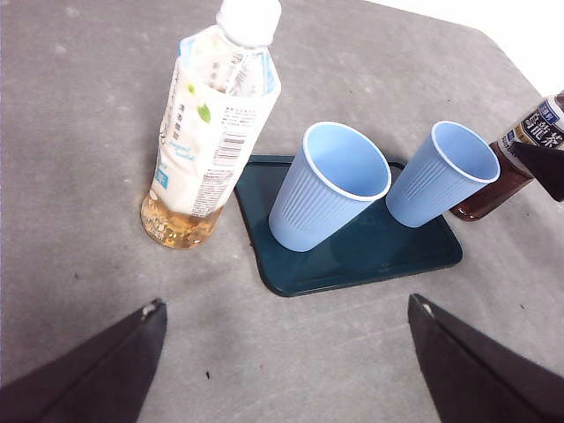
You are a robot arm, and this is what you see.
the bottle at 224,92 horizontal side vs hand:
Left.
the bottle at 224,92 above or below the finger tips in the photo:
Above.
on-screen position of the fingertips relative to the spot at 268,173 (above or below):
Below.
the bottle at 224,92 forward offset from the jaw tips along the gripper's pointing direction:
5.4 inches.
